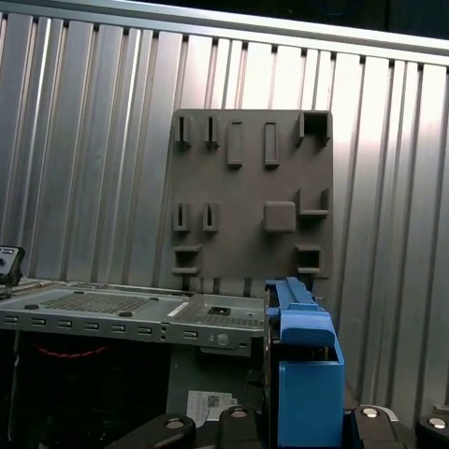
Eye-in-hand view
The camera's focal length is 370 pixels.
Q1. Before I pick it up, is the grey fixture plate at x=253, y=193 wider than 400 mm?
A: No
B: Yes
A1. A

